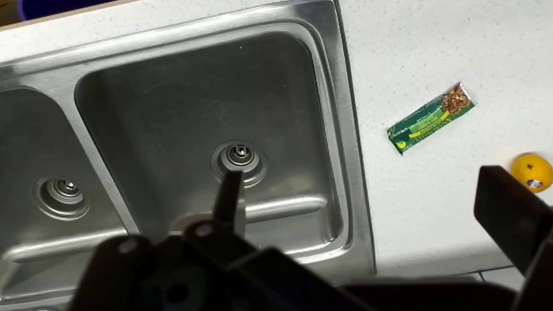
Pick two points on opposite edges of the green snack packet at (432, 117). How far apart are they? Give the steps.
Physical size ≈ 13.0 cm
Edges: (393, 143), (467, 94)
Size in pixels = √((467 - 393)² + (143 - 94)²) = 89 px
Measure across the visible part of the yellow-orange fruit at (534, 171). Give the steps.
Physical size ≈ 7.6 cm
Edges: (516, 156), (550, 185)
Size in pixels = √((550 - 516)² + (185 - 156)²) = 45 px
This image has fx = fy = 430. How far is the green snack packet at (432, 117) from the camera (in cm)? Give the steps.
Distance = focal length × physical size / size in pixels = 430 × 13.0 / 89 = 62.8 cm
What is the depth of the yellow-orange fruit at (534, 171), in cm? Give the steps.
Distance = focal length × physical size / size in pixels = 430 × 7.6 / 45 = 72.6 cm
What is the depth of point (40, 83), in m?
0.62
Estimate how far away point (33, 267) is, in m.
0.93
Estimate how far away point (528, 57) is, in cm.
61.0
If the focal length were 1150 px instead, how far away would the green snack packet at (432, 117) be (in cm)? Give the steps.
Distance = focal length × physical size / size in pixels = 1150 × 13.0 / 89 = 168.0 cm
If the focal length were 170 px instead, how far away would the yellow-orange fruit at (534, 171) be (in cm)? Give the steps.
Distance = focal length × physical size / size in pixels = 170 × 7.6 / 45 = 28.7 cm
